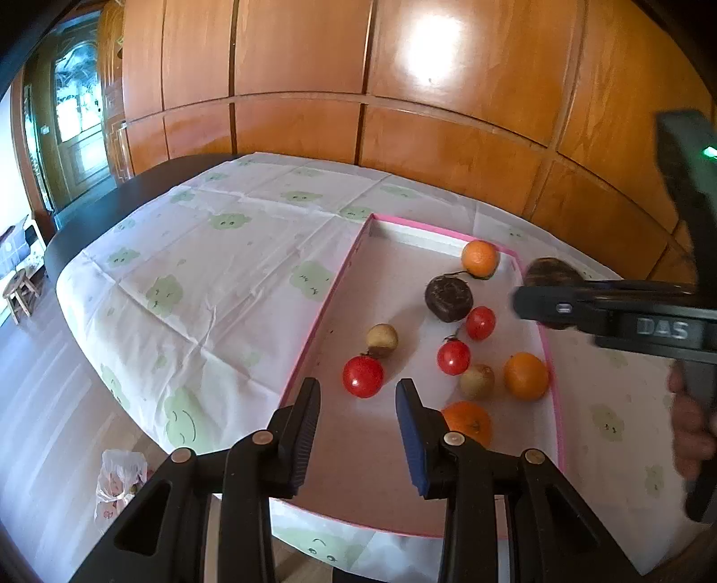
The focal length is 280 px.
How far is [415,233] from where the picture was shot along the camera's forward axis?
310 mm

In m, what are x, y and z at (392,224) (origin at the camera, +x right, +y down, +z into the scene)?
(0.042, -0.103, 0.310)

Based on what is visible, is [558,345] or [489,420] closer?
[489,420]

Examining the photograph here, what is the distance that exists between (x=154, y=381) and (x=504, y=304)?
1.114 ft

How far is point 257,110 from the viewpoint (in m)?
0.52

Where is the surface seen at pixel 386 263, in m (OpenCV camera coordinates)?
(0.032, -0.052, 0.287)

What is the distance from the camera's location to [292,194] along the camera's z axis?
398 mm

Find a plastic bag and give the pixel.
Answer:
[117,482]

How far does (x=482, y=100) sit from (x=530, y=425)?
0.52 meters

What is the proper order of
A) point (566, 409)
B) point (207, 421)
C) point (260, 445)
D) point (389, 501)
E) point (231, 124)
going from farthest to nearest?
point (231, 124) → point (566, 409) → point (207, 421) → point (389, 501) → point (260, 445)

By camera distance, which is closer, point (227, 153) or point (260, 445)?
point (260, 445)

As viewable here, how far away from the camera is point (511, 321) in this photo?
0.25m

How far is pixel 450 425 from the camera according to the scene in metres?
0.14

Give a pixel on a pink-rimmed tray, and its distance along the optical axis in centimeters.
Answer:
(326, 311), 20.9 centimeters

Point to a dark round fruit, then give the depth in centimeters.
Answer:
(449, 298), 22.6 centimeters

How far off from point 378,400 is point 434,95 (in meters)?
0.53

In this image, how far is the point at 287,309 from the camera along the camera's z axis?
0.24m

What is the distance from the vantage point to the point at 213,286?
249 mm

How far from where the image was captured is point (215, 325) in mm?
214

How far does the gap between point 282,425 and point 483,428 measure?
0.12 meters
